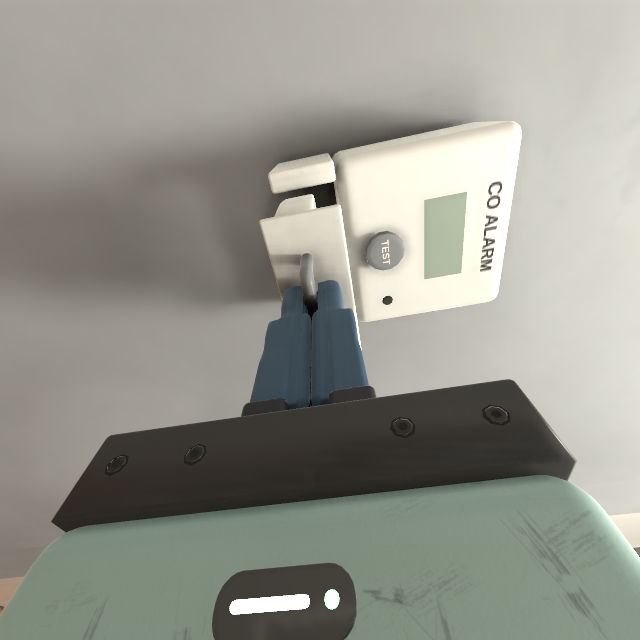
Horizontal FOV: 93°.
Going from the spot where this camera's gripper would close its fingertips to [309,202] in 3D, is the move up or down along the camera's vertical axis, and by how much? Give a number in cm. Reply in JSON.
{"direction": "up", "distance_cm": 5.6}

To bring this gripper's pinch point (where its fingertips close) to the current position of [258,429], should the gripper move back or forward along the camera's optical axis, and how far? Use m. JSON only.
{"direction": "back", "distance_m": 0.088}

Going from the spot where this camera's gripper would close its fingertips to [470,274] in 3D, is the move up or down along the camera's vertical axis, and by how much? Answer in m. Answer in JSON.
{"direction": "up", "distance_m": 0.026}

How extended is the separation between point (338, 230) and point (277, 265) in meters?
0.034

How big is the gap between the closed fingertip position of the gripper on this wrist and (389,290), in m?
0.087

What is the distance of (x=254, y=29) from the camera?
0.616 feet

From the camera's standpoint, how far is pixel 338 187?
187mm

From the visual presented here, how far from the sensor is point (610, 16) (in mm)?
188

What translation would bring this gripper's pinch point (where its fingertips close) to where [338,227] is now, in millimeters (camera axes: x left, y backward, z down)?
(-10, 15, -36)

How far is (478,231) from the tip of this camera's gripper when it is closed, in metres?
0.127

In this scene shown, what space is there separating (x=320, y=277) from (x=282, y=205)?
0.162 feet

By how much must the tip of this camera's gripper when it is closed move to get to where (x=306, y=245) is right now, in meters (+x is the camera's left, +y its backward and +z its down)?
(0.005, 0.011, -0.029)

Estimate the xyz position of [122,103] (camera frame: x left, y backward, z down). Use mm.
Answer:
(136, -207, -149)

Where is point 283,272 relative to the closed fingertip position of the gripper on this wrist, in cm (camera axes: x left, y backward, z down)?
(1.6, 0.3, -1.7)

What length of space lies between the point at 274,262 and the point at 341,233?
0.035 meters

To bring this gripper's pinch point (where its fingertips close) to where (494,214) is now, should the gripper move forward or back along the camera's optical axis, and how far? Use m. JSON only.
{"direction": "forward", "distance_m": 0.039}

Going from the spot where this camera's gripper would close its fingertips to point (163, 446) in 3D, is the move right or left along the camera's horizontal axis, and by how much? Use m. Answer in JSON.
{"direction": "left", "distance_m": 0.033}

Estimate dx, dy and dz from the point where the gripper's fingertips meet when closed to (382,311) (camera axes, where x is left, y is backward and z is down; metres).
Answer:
(-0.050, -0.077, 0.000)

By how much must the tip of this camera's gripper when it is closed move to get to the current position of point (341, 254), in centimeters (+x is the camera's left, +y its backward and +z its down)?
(-1.2, 0.8, -2.5)

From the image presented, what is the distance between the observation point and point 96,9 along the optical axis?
0.596 feet
